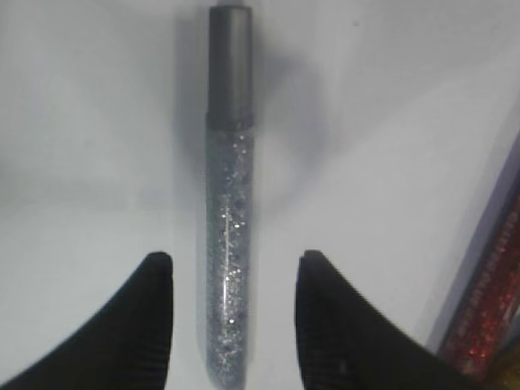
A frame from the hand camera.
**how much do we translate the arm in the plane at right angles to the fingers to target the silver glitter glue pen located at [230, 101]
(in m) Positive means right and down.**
(-0.001, -0.041)

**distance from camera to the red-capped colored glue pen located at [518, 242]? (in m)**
0.152

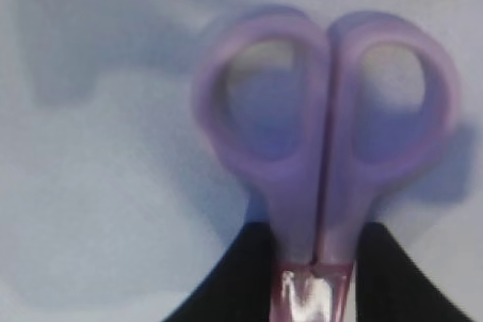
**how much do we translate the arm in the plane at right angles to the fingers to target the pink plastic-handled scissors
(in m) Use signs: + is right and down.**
(0.001, -0.021)

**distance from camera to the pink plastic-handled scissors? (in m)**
0.115

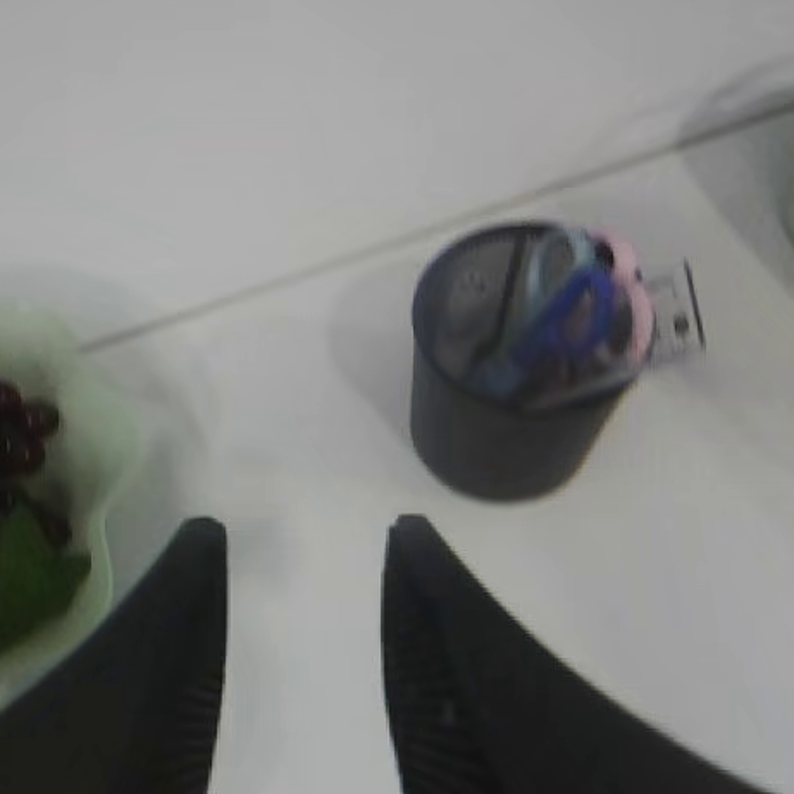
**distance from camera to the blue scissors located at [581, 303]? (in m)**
0.284

